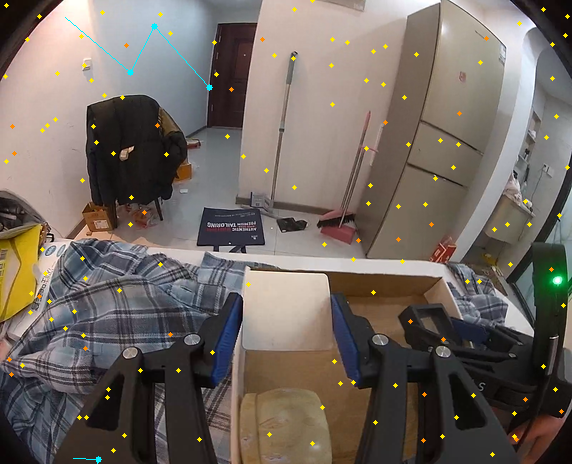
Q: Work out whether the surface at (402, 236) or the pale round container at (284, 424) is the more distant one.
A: Farther: the surface at (402, 236)
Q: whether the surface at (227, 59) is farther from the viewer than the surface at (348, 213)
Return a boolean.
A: True
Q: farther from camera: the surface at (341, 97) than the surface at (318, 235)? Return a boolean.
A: False
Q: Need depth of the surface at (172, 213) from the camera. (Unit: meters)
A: Around 1.50 meters.
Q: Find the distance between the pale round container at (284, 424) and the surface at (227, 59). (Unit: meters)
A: That's roughly 4.38 meters.
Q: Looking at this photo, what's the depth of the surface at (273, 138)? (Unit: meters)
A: I'd say 1.37 meters.
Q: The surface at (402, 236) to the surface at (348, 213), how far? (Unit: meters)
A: 0.50 meters or so.
